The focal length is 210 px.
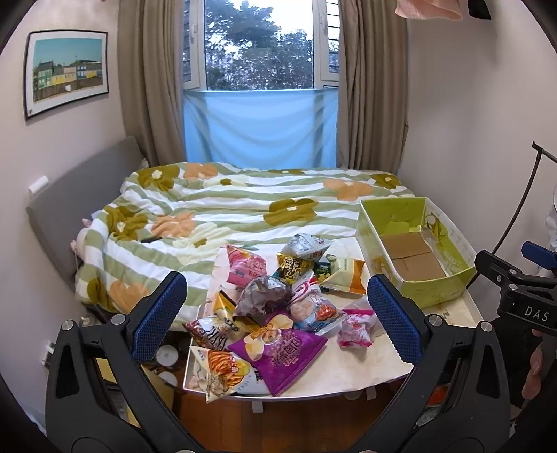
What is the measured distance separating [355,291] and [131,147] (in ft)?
5.45

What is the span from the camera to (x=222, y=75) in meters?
1.36

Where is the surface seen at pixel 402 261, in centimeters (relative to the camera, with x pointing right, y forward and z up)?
(34.7, 52.1, -13.0)

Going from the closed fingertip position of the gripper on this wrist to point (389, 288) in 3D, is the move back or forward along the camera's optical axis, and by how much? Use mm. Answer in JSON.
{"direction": "back", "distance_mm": 33}

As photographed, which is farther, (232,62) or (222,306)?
(232,62)

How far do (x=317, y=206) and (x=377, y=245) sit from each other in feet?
2.30

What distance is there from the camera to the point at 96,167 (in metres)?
0.91

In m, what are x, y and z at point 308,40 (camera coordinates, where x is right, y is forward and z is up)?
(0.236, 1.239, 1.337)

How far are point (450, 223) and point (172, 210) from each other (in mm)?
1270

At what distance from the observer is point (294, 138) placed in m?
1.59

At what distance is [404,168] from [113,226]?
6.383 feet

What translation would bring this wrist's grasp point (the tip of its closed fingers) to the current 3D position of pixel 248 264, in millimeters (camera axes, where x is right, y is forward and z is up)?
(-64, 324, -72)

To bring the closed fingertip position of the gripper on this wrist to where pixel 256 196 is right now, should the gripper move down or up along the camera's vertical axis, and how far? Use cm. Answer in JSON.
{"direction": "up", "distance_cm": 14.2}

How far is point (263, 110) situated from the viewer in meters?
1.49

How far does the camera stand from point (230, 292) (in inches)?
19.03

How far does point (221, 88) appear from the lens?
1.40 metres

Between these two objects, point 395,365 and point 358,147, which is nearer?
point 395,365

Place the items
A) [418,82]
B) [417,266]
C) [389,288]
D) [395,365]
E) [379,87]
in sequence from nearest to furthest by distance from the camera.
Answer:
[389,288], [395,365], [417,266], [418,82], [379,87]

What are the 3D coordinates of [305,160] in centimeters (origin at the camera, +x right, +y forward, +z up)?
(21.5, 167.9, 43.8)

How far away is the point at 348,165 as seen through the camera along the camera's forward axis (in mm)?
1545

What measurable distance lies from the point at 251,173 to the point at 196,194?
40.7 centimetres

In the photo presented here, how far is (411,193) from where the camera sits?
119.7 cm

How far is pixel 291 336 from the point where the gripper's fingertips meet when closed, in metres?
0.23

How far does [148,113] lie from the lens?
1227 millimetres

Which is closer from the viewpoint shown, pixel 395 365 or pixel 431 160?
pixel 395 365

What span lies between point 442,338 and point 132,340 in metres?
0.12

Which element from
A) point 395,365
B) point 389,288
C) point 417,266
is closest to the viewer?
point 389,288
